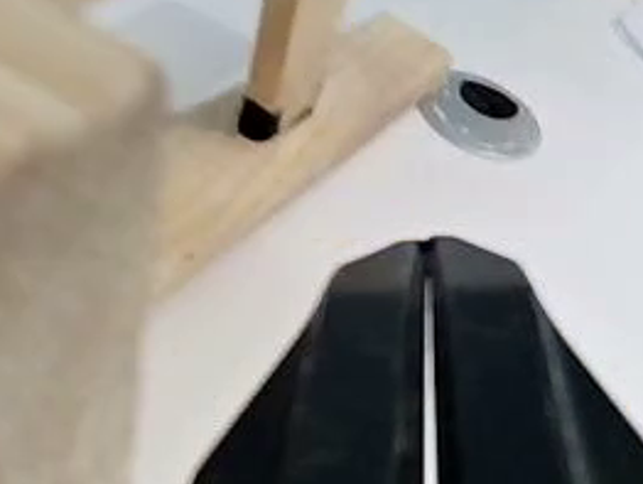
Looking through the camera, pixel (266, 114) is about 24 centimeters away.
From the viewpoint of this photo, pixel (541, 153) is 32 centimeters away.
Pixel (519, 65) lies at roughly 37 centimeters from the camera.
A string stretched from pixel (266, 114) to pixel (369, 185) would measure 5 centimeters.
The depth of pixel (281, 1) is 21 centimeters.
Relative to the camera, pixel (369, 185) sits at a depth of 27 centimeters.
